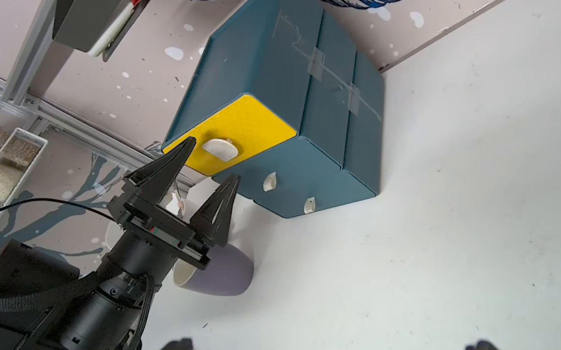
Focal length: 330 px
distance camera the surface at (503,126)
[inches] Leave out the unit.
13.4

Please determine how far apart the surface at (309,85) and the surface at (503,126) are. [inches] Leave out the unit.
8.8

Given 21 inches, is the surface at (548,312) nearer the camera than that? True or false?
true

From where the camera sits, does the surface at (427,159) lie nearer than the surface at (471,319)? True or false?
false

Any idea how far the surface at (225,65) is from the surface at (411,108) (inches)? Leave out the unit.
10.3

